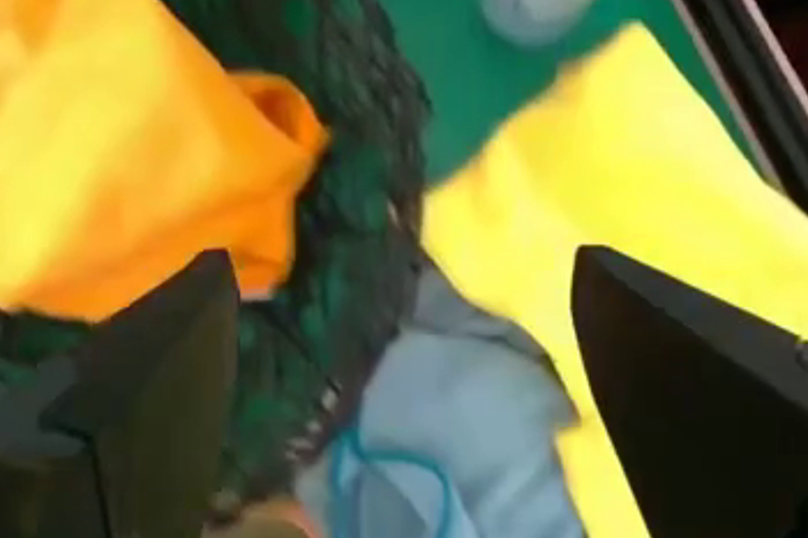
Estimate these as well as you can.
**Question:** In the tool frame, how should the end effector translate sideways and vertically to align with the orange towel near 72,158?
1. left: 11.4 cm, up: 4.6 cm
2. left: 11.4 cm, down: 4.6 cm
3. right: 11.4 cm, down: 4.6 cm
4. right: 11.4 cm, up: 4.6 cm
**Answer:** 2

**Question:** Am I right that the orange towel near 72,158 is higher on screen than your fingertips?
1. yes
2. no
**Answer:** 1

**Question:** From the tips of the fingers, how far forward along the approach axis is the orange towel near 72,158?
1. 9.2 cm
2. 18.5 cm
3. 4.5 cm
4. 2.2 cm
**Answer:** 2

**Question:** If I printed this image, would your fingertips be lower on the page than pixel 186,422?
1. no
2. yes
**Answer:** 1

